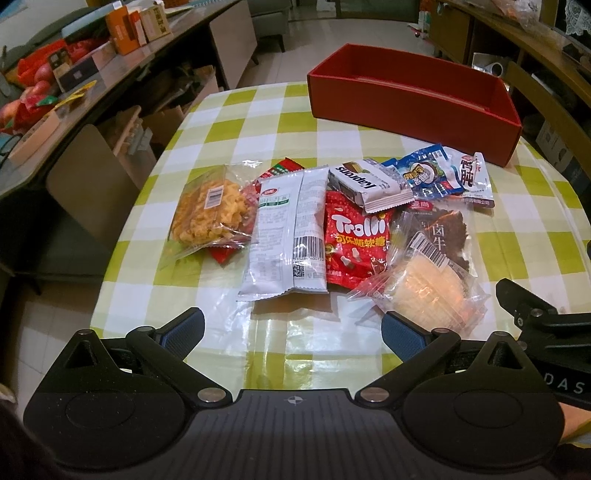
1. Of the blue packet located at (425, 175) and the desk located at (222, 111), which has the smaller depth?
the blue packet
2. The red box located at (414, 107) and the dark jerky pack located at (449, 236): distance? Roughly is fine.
17 cm
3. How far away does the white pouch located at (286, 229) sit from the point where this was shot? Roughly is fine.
23 cm
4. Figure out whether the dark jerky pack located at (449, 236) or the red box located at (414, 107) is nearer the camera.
the dark jerky pack
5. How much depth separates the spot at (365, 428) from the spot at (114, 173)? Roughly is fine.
27 cm
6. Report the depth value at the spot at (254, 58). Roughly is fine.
113 cm
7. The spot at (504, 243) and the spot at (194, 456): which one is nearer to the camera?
the spot at (194, 456)
